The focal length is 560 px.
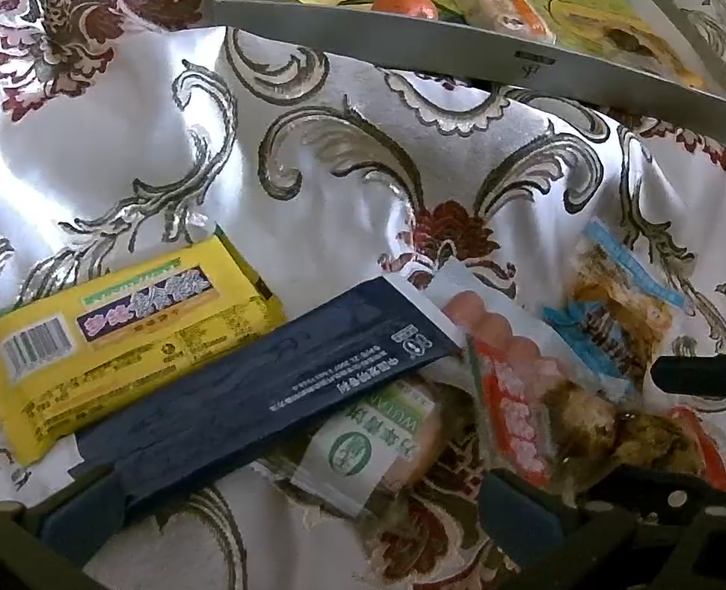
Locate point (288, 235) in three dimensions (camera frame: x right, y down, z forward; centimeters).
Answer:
(-3.1, -2.5, 23.1)

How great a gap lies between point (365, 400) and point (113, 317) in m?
0.092

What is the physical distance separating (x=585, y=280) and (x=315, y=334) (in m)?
0.149

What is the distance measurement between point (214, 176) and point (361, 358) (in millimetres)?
100

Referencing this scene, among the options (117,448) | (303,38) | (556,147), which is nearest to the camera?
(117,448)

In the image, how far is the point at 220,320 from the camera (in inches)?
7.58

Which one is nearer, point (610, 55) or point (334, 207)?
point (334, 207)

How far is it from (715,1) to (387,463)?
0.502m

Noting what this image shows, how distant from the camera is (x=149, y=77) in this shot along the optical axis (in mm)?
205

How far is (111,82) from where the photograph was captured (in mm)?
209

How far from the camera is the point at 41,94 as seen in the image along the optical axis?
0.680ft

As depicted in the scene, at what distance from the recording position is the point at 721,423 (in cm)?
22.6

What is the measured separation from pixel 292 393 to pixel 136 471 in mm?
55

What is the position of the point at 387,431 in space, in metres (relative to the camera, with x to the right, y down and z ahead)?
(0.008, 0.044, 0.177)

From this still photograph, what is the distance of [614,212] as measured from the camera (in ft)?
0.859

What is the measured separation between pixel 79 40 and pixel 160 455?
194mm

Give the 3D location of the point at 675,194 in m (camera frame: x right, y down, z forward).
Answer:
(0.171, -0.057, 0.264)

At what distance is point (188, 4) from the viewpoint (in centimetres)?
25.8

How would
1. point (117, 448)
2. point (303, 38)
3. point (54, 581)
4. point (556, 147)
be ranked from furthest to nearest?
point (303, 38)
point (556, 147)
point (117, 448)
point (54, 581)

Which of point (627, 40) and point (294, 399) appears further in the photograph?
point (627, 40)

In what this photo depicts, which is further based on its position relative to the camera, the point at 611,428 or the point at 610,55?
the point at 610,55

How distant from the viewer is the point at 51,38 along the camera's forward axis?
0.712ft

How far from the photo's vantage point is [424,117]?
0.710 feet
